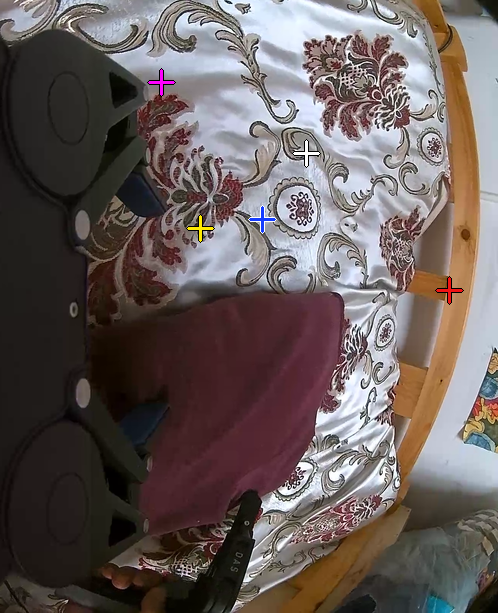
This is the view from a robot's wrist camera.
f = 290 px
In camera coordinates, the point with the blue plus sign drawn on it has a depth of 0.25 meters.
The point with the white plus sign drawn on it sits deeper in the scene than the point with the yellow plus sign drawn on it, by 0.05 meters.
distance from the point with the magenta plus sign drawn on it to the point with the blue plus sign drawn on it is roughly 0.15 meters
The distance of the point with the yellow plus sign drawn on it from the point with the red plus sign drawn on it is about 0.46 meters.
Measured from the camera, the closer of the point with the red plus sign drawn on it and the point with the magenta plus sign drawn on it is the point with the magenta plus sign drawn on it.
